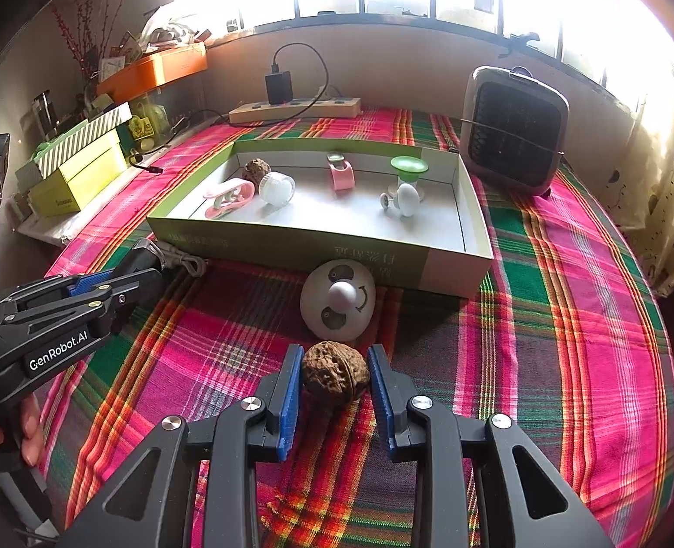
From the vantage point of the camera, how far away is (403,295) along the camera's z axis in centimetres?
15.9

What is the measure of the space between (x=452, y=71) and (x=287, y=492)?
634 mm

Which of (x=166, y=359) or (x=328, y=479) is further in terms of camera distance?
(x=166, y=359)

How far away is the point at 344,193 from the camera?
23.3 cm

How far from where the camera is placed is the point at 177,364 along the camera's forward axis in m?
0.13

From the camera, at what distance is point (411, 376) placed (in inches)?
4.93

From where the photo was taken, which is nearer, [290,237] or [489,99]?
[290,237]

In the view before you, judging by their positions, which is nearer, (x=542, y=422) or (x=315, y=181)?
(x=542, y=422)

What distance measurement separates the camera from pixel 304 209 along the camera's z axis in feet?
0.72

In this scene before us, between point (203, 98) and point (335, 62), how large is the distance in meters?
0.34

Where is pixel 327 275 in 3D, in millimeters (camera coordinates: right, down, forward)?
(-5, 1, 142)

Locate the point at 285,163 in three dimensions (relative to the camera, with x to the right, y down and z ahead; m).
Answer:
(-0.056, -0.121, 0.271)

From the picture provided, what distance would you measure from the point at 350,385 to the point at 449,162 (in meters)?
0.23

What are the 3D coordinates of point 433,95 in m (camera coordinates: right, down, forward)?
(0.199, -0.369, 0.436)

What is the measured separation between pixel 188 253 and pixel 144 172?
292 millimetres

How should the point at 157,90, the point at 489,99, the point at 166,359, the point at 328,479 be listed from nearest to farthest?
the point at 328,479
the point at 166,359
the point at 489,99
the point at 157,90

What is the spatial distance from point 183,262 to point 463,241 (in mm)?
212

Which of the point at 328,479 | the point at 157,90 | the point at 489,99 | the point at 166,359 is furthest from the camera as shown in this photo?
the point at 157,90

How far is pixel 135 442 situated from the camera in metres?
0.09

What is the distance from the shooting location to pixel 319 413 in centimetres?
11.4

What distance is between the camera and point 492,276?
0.547 feet

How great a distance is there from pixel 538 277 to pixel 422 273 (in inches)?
4.26

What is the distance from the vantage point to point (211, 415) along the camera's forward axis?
0.11 metres
